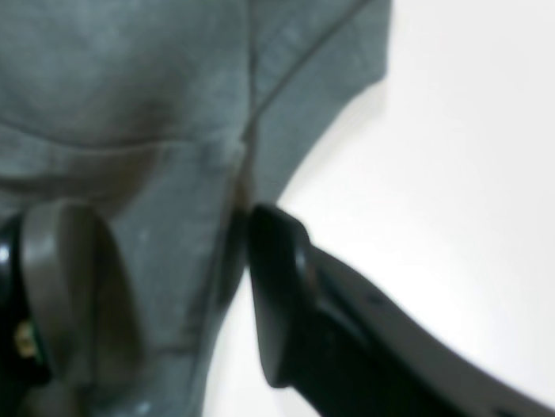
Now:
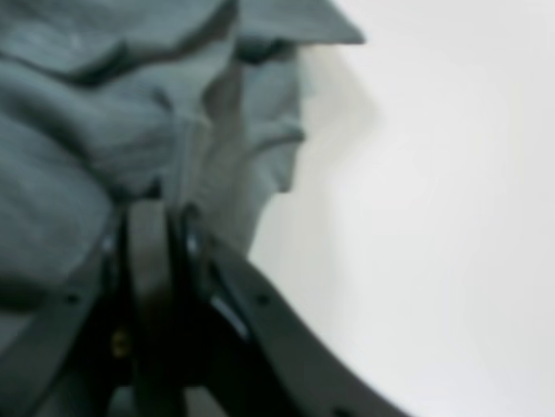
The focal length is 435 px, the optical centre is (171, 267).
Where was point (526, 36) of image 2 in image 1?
out of view
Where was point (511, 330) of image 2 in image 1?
out of view
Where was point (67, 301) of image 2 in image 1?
on the gripper
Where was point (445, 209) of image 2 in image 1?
[540, 208]
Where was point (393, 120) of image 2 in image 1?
[492, 27]
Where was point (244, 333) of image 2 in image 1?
on the gripper
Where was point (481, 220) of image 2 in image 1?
out of view
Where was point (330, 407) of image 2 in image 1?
on the gripper
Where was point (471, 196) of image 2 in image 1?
out of view
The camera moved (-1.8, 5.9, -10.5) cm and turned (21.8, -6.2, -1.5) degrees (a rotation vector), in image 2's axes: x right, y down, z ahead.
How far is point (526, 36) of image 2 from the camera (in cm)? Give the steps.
Match in image 1: out of view, so can't triangulate
Depth by eye ≈ 22.2 cm
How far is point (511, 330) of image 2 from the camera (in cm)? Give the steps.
Match in image 1: out of view, so can't triangulate
Depth by eye ≈ 20.2 cm
